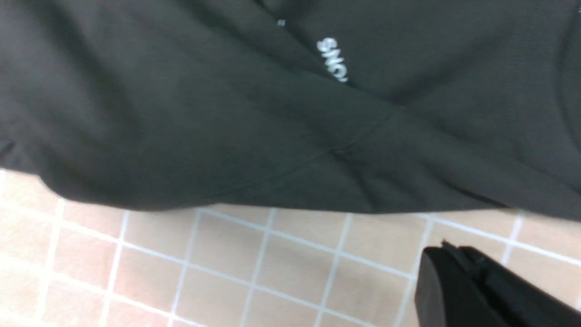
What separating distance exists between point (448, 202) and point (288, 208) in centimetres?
9.7

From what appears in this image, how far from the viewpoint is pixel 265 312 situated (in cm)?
27.3

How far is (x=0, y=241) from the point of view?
0.969 feet

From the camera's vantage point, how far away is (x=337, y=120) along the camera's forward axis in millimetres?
248

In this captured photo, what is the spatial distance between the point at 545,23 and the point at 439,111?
73 millimetres

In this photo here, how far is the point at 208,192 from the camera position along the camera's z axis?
26.7 cm

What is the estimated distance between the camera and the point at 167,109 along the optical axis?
0.263 m

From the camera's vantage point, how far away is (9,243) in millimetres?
295

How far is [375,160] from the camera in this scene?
0.248m

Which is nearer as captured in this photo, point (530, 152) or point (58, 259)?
point (530, 152)

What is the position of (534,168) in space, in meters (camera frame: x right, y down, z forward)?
(0.136, -0.001, 0.239)

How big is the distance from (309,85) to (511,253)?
0.157 metres

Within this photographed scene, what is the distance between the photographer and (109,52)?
26.3 cm

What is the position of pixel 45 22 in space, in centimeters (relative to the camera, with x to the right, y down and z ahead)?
(-16.4, -9.6, 26.6)

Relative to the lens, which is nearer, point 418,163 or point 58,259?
point 418,163

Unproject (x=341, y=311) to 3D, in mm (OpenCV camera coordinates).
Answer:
(27, 90, 265)

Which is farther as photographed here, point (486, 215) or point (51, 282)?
point (51, 282)

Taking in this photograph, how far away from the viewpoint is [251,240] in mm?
271

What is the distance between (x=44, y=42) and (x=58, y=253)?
14.3cm

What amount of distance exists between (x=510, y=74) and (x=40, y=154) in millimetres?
301

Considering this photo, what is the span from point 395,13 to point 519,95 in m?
0.085
